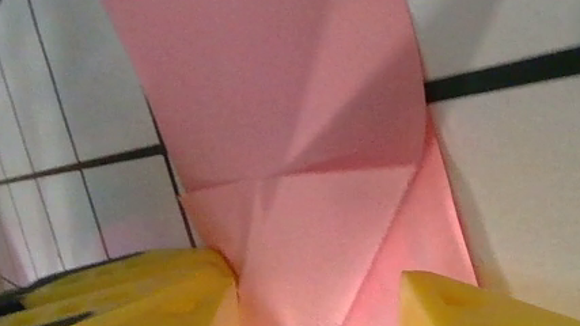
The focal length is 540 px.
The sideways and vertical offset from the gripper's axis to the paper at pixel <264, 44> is 0.4 inches left and 1.2 inches up.
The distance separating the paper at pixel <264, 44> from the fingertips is 2.3 inches.
